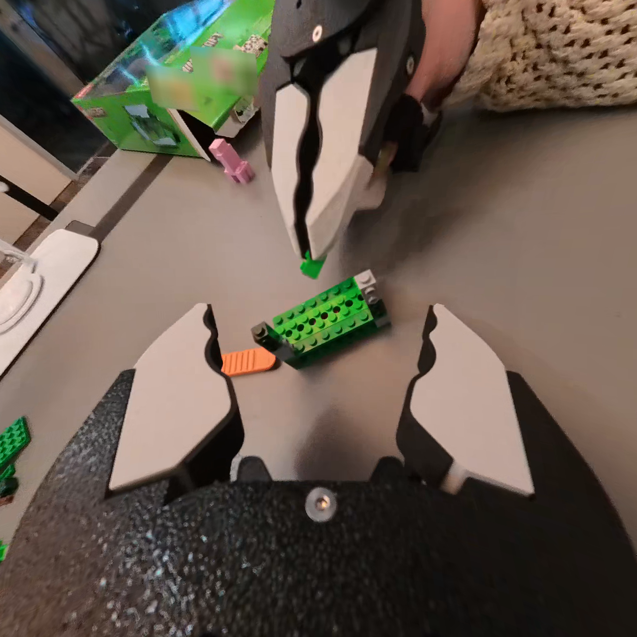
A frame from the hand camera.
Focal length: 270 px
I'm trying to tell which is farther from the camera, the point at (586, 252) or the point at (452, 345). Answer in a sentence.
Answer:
Of the point at (586, 252) and the point at (452, 345), the more distant from the viewpoint is the point at (586, 252).
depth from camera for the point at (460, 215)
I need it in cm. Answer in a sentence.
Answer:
From where the picture was taken, the point at (460, 215) is about 17.3 cm away.
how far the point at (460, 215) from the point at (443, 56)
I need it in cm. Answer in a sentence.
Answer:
A straight line from the point at (460, 215) to the point at (443, 56) would be 8.1 cm long.
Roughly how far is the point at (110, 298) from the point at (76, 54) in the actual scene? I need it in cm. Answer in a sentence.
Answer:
Measured point to point, the point at (110, 298) and the point at (76, 54) are 377.9 cm apart.
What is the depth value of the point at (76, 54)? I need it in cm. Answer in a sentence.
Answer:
The depth at the point at (76, 54) is 243.1 cm.
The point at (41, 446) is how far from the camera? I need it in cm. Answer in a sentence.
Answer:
The depth at the point at (41, 446) is 22.0 cm.
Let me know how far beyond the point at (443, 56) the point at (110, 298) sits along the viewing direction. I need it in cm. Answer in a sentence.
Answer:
The difference in camera distance, the point at (110, 298) minus the point at (443, 56), is 13.9 cm.
